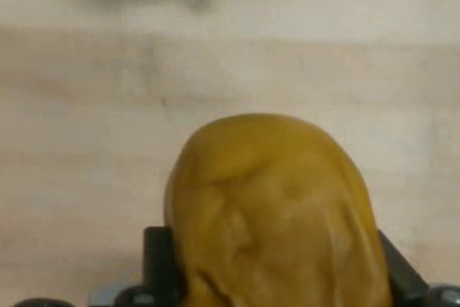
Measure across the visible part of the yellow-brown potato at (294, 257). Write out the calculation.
True size ~ 3.7 cm
Endpoints: (185, 281), (378, 239)
Size in pixels = sqrt((378 - 185)**2 + (281 - 239)**2) = 198 px
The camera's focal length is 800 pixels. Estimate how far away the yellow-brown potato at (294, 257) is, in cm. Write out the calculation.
Distance = focal length * true size / size in pixels = 800 * 3.7 / 198 = 14.9 cm
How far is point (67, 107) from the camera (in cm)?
28.5
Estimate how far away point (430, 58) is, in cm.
28.7
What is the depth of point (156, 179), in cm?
27.8
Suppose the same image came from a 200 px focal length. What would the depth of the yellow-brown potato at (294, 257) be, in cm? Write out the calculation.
Distance = focal length * true size / size in pixels = 200 * 3.7 / 198 = 3.7 cm
